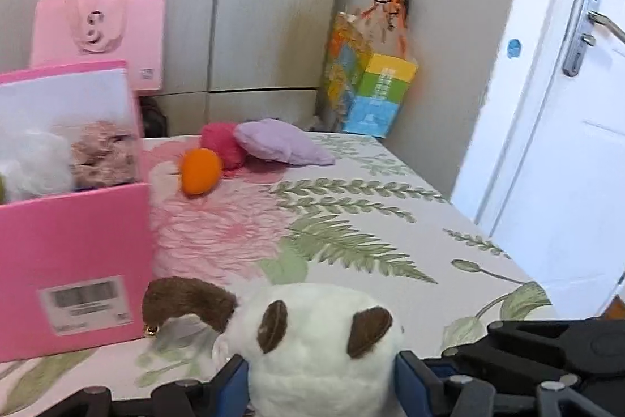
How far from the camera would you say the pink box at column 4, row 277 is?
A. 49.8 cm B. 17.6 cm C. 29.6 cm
B.
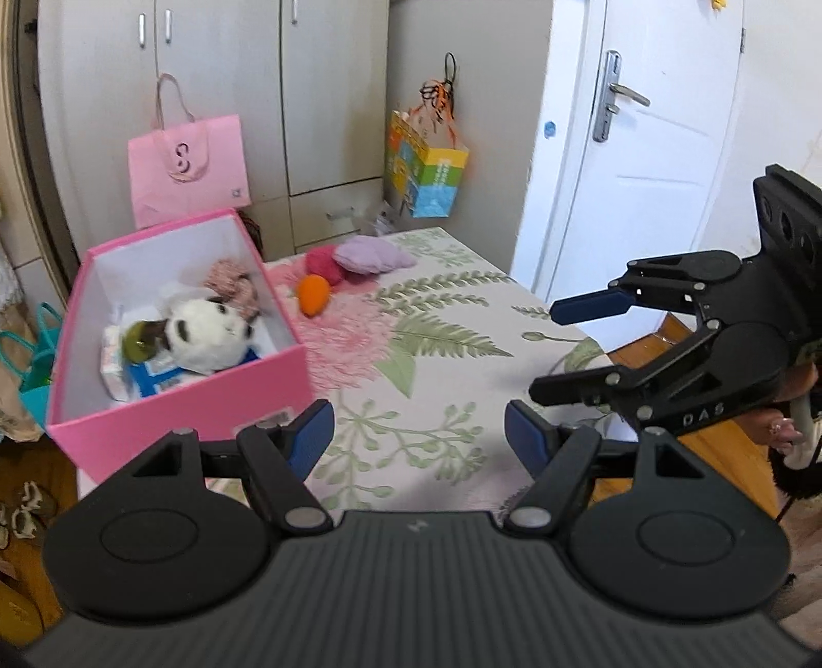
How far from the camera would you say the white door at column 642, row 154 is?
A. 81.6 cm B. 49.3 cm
A.
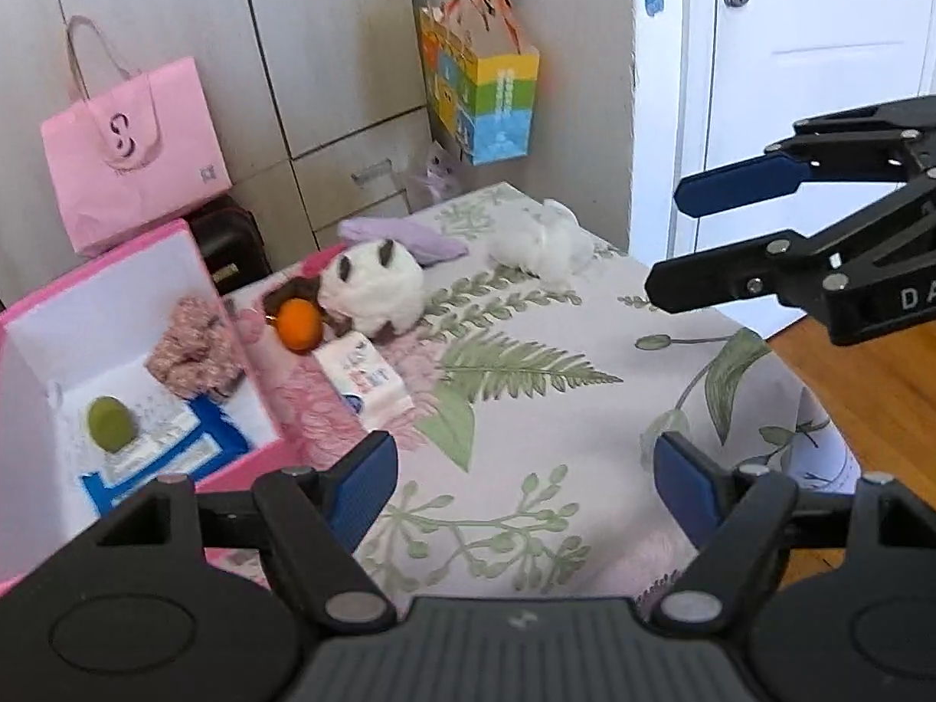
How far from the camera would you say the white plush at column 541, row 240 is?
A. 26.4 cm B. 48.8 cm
B.
